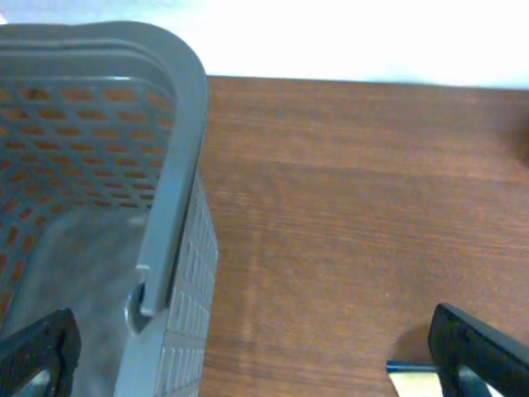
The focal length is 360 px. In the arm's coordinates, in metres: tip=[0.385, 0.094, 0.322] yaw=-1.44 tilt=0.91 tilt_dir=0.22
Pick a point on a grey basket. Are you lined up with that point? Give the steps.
Grey basket: pixel (55, 110)
Where the gripper would land, going straight down: (289, 360)
Gap right in the image ≈ -0.203 m
Gap up in the image ≈ 0.203 m
Image right, in the arm's axes = (cos(yaw), sin(yaw)) = (cos(-1.44), sin(-1.44)) = (0.130, -0.991)
Image up, in the arm's axes = (-sin(yaw), cos(yaw)) = (0.991, 0.130)
Move = gap right × image right + gap up × image up = -0.203 × (0.130, -0.991) + 0.203 × (0.991, 0.130) = (0.175, 0.228) m
Target = tip + move = (0.385, 0.094) + (0.175, 0.228) = (0.560, 0.322) m
Length of the move = √(0.175² + 0.228²) = 0.287 m
Lined up (within 0.02 m)? 0.287 ≥ 0.02, so no
